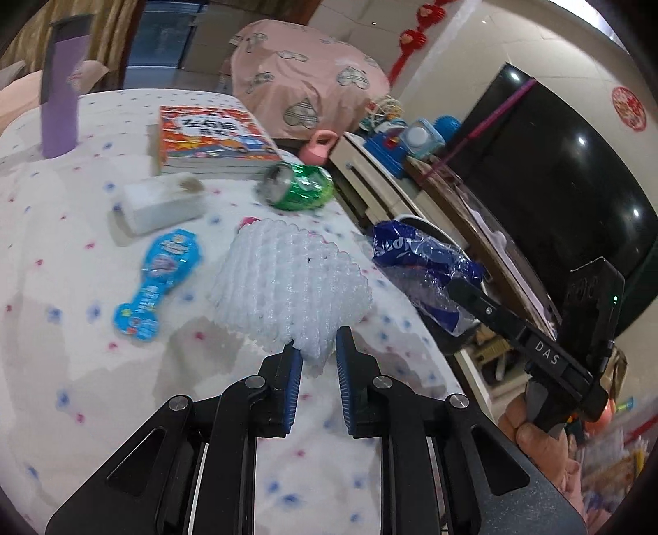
the spot at 135,309 observed depth:
145 millimeters.
depth reading for the spot at 187,343:
158 millimeters.
deeper of the spot at 261,232 and the spot at 126,216:
The spot at 126,216.
distance from camera to the spot at 396,243:
184 millimeters.
the spot at 131,431 compared to the spot at 430,98, nearer:
The spot at 131,431.
